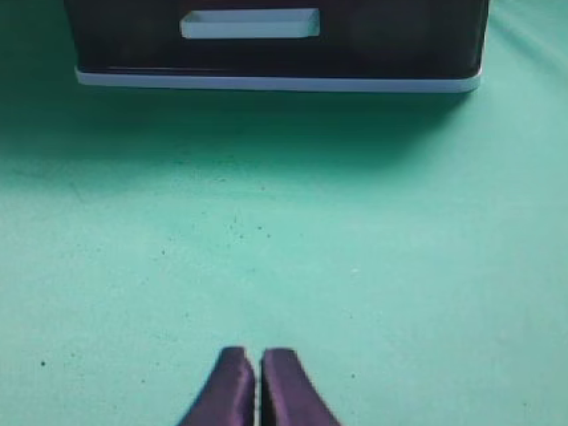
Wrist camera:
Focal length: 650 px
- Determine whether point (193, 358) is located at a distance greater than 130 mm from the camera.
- yes
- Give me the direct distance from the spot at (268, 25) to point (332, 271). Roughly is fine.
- Approximately 200 mm.
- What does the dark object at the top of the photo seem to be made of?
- It seems to be made of smooth, glossy plastic.
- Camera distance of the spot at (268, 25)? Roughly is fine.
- 457 mm, roughly.
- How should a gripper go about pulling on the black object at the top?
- Take hold of the pale bar on its front and pull gently and straight.
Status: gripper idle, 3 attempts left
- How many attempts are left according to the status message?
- 3 attempts
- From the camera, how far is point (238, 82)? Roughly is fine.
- About 511 mm.
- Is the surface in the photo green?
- Yes, it's green.
